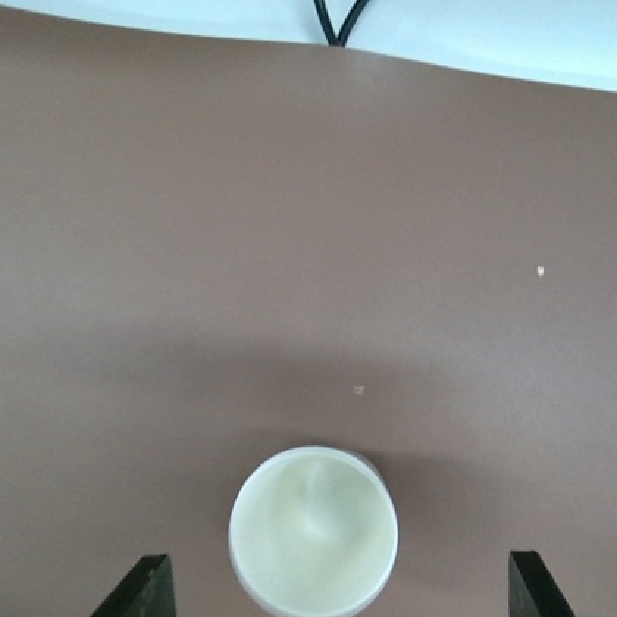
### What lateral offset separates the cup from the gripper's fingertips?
left by 2.6 centimeters

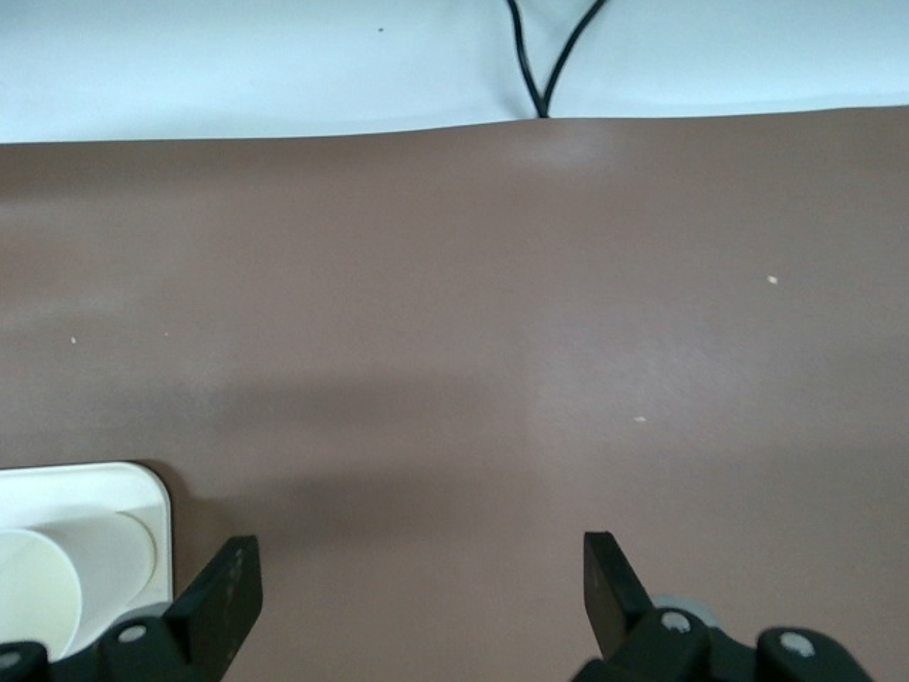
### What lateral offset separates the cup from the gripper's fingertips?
left by 18.2 centimeters

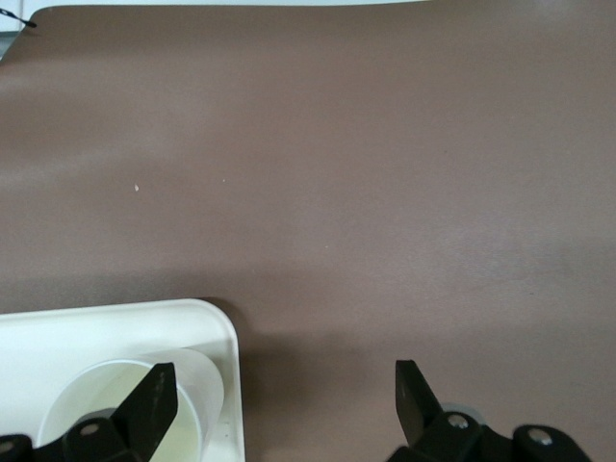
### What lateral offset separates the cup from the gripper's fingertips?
left by 11.0 centimeters

